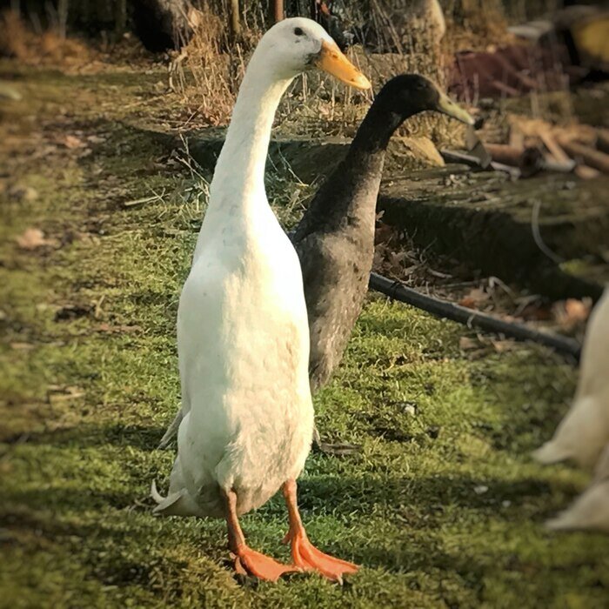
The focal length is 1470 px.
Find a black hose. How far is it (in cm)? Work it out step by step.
Location: (471, 317)
Endpoints: (369, 284), (579, 351)
Size in the image = √((579 - 369)² + (351 - 284)²) = 220 px
True size ≈ 32.0 cm
Distance = focal length · true size / size in the image = 1470 · 32.0 / 220 = 213.8 cm
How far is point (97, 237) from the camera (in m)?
2.195
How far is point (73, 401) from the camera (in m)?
2.178
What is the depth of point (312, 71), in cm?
221.2
